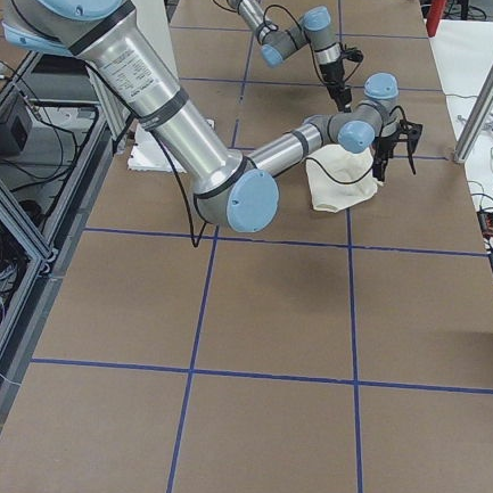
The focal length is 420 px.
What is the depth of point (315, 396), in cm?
98.7
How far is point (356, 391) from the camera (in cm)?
99.6
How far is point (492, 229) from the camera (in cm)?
137.3
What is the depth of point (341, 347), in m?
1.06
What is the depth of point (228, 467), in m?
0.90
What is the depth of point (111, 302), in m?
1.13
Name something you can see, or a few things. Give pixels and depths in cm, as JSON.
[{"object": "red fire extinguisher", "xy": [434, 19], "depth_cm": 206.2}]
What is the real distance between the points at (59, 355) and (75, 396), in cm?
12.0
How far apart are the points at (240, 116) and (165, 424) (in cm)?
110.6
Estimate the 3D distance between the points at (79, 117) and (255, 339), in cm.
232.6
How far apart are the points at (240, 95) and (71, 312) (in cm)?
104.0
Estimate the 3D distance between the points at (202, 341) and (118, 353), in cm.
20.7
